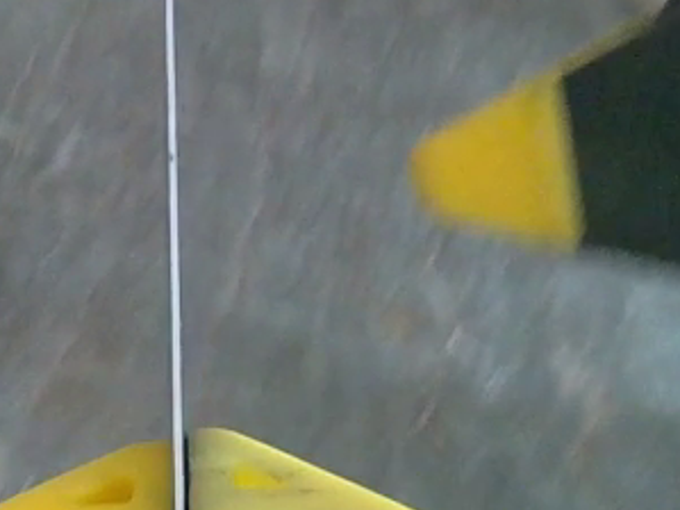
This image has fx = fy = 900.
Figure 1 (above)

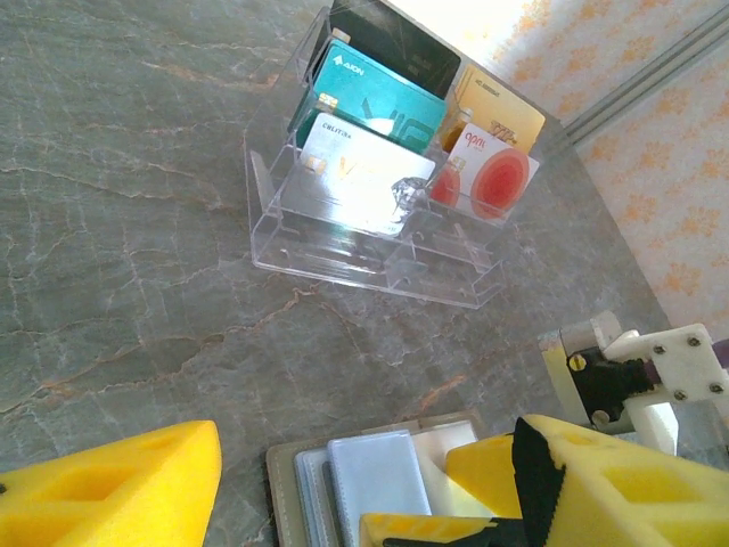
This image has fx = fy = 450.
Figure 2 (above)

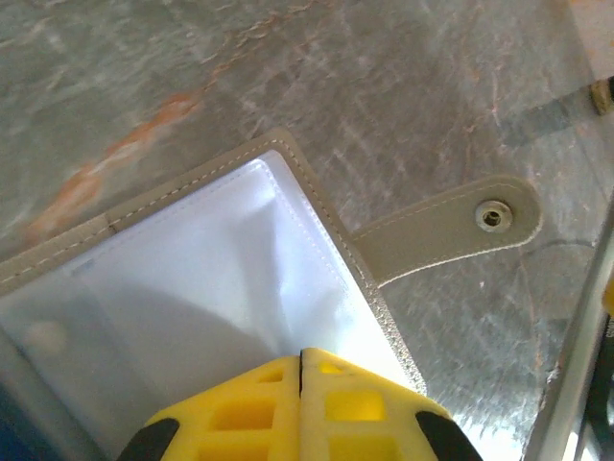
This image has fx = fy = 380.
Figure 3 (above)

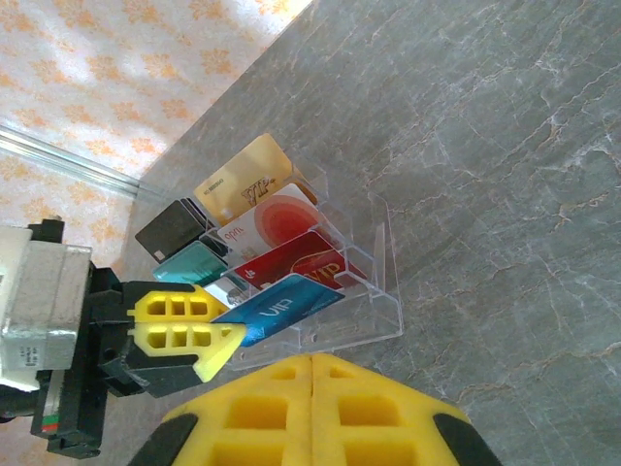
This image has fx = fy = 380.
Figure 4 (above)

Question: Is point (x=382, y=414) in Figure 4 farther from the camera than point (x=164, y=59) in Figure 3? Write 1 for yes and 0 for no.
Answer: 0

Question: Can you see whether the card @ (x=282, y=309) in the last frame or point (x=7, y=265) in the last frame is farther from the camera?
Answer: the card @ (x=282, y=309) in the last frame

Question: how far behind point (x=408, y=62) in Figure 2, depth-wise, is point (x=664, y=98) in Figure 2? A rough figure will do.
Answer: 20in

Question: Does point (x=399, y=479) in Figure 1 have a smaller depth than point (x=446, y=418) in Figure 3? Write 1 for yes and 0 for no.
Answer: 0

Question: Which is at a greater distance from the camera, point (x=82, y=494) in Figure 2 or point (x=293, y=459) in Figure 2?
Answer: point (x=293, y=459) in Figure 2

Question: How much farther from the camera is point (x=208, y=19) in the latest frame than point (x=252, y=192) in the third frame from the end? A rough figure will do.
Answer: 10in

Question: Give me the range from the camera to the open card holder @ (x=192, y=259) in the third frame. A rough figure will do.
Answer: 3in

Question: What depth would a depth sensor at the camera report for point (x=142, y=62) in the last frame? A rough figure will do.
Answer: 24in

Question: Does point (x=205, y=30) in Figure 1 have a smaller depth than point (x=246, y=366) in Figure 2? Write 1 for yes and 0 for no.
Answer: 0

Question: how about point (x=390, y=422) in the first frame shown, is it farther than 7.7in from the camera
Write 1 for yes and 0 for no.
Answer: 1

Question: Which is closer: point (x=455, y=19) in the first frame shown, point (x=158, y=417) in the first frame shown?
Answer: point (x=158, y=417) in the first frame shown

